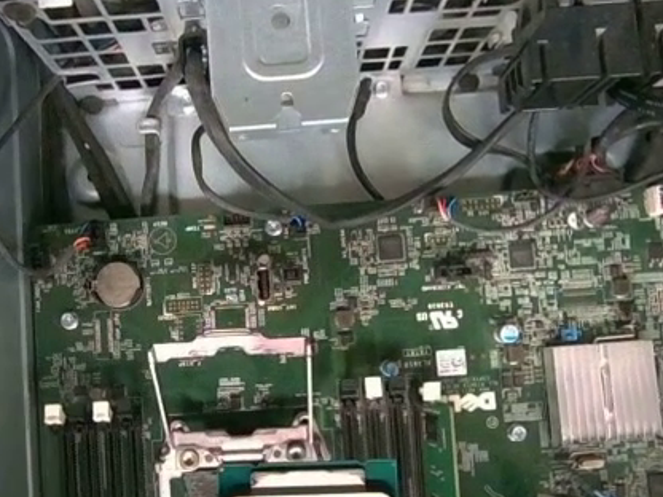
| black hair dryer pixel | Can't see any black hair dryer. |
| the table_width | No table in view. |
| the finned heatsink width | 5 centimetres. |
